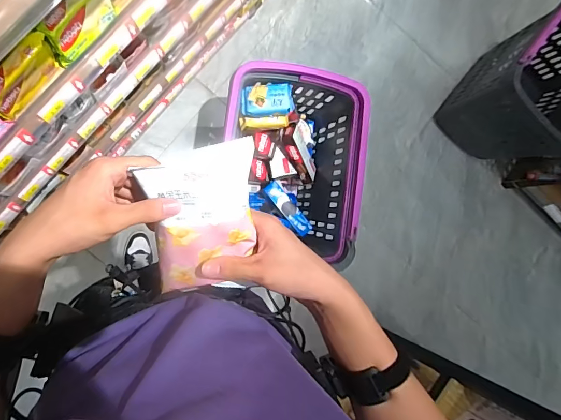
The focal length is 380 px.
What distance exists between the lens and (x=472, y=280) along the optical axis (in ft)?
6.253

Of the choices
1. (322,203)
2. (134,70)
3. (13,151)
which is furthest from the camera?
(322,203)

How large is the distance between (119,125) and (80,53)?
1.697 feet

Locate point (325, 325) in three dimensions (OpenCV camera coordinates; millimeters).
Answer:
(43, 117, 404)

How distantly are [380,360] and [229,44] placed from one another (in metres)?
1.423

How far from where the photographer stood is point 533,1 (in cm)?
198.6

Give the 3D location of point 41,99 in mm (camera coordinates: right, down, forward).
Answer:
(-395, -184, 566)

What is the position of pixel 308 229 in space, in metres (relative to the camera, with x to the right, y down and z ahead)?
(0.090, 0.068, 1.348)

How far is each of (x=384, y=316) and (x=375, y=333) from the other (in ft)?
4.679

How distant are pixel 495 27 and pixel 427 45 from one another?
0.371 meters

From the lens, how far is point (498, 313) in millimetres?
1971

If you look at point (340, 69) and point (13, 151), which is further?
point (340, 69)

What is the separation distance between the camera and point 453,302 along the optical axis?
1.866m

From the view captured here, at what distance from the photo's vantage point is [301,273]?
0.371 meters

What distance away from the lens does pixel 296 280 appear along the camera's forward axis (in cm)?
37.0

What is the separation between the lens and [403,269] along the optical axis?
178.5 centimetres

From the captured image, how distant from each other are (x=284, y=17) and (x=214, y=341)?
5.143 ft

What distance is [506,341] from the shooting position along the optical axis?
6.479 feet

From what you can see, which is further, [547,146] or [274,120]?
[547,146]

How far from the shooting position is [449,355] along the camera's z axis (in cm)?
185.5

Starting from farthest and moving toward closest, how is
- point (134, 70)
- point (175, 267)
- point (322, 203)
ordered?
point (322, 203) → point (134, 70) → point (175, 267)

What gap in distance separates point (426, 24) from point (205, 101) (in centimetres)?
110.2
